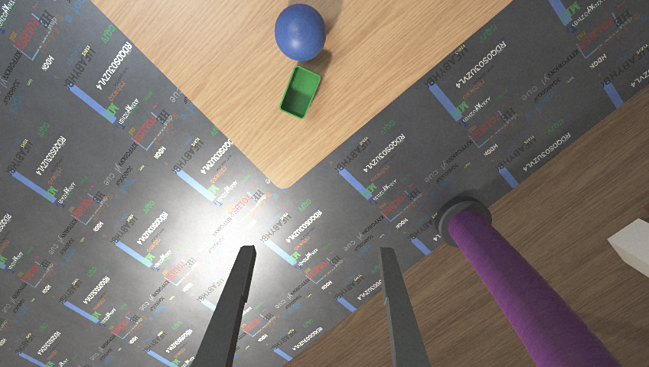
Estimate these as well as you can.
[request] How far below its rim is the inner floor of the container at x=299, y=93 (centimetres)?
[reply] 2.9 centimeters
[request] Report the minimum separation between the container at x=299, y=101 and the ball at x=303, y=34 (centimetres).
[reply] 0.6 centimeters
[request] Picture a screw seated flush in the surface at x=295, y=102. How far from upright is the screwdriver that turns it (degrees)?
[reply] 0 deg
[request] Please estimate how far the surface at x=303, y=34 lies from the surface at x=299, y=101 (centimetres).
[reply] 10.6 centimeters
